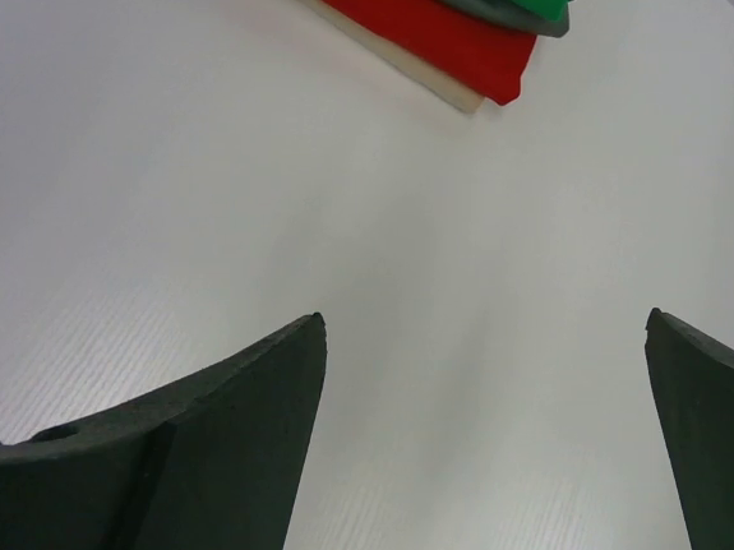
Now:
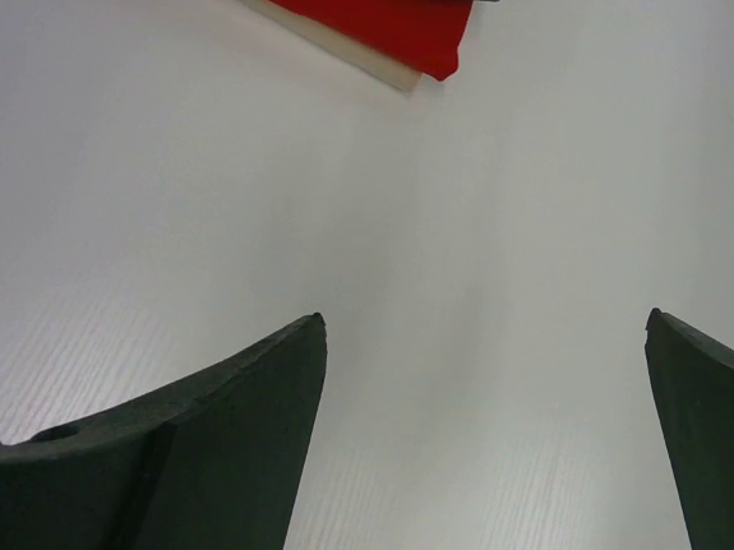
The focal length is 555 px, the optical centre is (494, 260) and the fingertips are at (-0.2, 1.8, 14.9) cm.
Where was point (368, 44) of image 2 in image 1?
[439, 67]
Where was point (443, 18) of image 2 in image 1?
[509, 49]
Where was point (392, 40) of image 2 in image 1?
[462, 65]
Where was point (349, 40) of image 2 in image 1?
[421, 62]
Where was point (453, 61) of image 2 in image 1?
[516, 89]
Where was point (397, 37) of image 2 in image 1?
[467, 63]
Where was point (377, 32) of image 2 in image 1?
[449, 57]
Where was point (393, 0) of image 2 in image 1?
[467, 30]
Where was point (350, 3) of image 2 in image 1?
[428, 29]
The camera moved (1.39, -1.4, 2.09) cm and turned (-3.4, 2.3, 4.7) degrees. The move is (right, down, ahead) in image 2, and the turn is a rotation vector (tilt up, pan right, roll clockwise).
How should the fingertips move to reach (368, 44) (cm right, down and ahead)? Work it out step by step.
In image 1: (439, 67)
Lens distortion: small
With the camera's turn undone = (439, 67) rotated by (3.4, -2.3, -4.7) degrees = (397, 34)
Disparity in x = 397 - 368 = 29 px
Pixels from centre = 397 - 494 = -97 px
Depth = (focal length * move right - pixels from centre * move ahead) / disparity = (555 * 1.39 - (-97) * 2.09) / 29 = (771.45 - (-202.73)) / 29 = 974.18 / 29 = 33.6 cm
Right of the camera = (x - centre x) * depth / focal length = (368 - 494) * 33.6 / 555 = -7.6 cm
Down from the camera = (y - centre y) * depth / focal length = (44 - 260) * 33.6 / 555 = -13.1 cm
Offset = (right, down, depth) - fingertips = (-7.6, -13.1, 33.6) - (-0.2, 1.8, 14.9) = (-7.4, -14.9, 18.7) cm
Between the fingers? no
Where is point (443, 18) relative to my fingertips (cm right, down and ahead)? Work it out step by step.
In image 1: (509, 49)
Lens distortion: small
With the camera's turn undone = (509, 49) rotated by (3.4, -2.3, -4.7) degrees = (468, 11)
Disparity in x = 468 - 443 = 25 px
Pixels from centre = 468 - 494 = -26 px
Depth = (focal length * move right - pixels from centre * move ahead) / disparity = (555 * 1.39 - (-26) * 2.09) / 25 = (771.45 - (-54.34)) / 25 = 825.79 / 25 = 33.0 cm
Right of the camera = (x - centre x) * depth / focal length = (443 - 494) * 33.0 / 555 = -3.0 cm
Down from the camera = (y - centre y) * depth / focal length = (18 - 260) * 33.0 / 555 = -14.4 cm
Offset = (right, down, depth) - fingertips = (-3.0, -14.4, 33.0) - (-0.2, 1.8, 14.9) = (-2.8, -16.2, 18.1) cm
Between the fingers? no
